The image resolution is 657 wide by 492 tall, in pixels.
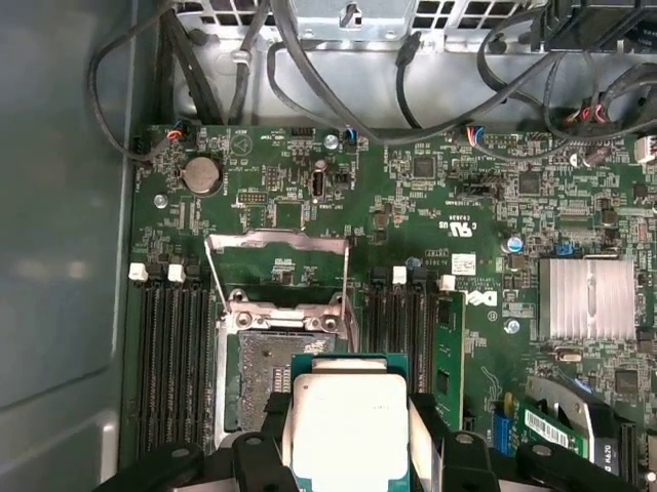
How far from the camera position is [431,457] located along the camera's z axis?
0.374 feet

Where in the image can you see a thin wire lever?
(215, 279)

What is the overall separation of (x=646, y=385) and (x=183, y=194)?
272mm

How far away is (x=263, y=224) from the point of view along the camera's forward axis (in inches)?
8.97

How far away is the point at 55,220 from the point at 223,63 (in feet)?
0.459

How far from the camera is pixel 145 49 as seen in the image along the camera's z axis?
0.235m

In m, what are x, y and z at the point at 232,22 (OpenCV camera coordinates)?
(-0.054, -0.133, 0.235)

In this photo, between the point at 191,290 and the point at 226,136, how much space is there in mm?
88

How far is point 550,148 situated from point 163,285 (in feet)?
0.739

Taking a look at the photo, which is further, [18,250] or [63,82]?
[63,82]

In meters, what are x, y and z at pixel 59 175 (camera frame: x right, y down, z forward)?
(-0.114, -0.032, 0.172)

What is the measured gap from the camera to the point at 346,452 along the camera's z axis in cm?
15.2

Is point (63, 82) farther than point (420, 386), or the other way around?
point (420, 386)

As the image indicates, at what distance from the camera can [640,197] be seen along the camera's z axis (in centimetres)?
21.9

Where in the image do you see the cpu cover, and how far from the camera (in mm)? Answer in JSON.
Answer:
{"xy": [278, 242], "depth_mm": 226}

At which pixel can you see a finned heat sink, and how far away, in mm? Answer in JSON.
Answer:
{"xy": [585, 296], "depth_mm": 209}

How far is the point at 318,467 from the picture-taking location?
152 millimetres

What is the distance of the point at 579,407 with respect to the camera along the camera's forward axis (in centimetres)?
15.6

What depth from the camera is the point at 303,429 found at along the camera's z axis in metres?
0.152

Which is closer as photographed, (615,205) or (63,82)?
(63,82)
